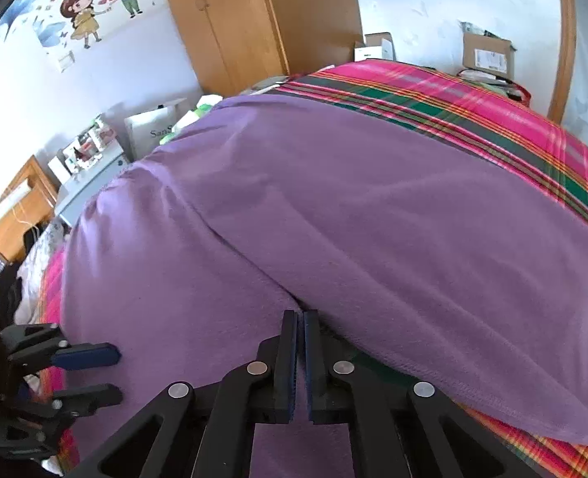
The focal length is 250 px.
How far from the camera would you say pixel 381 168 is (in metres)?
0.18

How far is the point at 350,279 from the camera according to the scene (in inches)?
4.80

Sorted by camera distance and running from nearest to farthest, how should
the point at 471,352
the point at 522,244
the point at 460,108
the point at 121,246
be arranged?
the point at 471,352 → the point at 522,244 → the point at 121,246 → the point at 460,108

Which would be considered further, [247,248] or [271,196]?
[271,196]

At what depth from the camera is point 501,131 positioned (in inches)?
7.89

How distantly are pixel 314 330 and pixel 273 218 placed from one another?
0.08m

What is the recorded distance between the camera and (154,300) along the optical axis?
0.492ft

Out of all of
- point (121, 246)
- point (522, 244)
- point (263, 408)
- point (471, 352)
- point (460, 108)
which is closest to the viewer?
point (263, 408)

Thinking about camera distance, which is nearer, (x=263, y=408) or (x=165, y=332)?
(x=263, y=408)

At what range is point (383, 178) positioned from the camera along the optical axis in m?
0.17

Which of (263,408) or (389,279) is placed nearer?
(263,408)

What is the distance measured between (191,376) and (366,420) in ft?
0.33

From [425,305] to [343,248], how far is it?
0.176 feet

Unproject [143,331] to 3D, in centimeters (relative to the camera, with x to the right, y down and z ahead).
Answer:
(-10.0, 6.0, 13.9)

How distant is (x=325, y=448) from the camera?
0.268 feet

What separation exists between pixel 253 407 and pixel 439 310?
0.307 ft

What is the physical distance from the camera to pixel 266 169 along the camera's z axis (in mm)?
194

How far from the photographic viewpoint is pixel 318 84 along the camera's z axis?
34.3cm

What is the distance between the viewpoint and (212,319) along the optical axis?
0.429 feet

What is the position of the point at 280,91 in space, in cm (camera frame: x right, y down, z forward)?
(-2.3, -23.1, 35.2)

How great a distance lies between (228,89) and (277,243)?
1.32 meters

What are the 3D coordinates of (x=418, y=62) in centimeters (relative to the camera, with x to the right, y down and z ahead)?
(56.6, -83.6, 87.4)

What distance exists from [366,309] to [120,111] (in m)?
1.60
